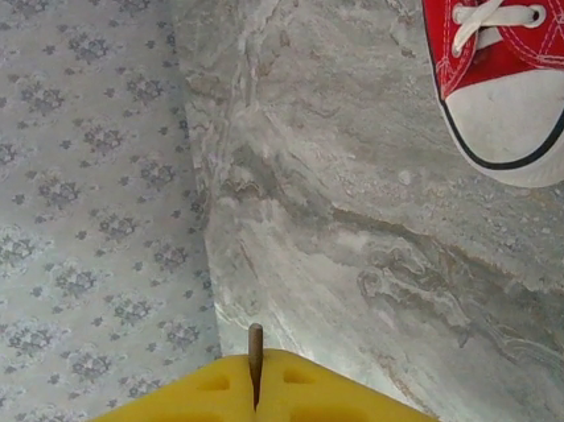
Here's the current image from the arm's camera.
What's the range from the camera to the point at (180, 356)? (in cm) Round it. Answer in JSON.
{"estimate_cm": 73}
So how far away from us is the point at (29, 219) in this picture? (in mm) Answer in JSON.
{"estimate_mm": 607}
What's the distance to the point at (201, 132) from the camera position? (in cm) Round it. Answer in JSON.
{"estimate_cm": 61}
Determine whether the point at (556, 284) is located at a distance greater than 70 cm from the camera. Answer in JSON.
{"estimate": false}
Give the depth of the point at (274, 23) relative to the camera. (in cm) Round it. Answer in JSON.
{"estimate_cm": 44}
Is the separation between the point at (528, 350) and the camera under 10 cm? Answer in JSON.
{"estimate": false}
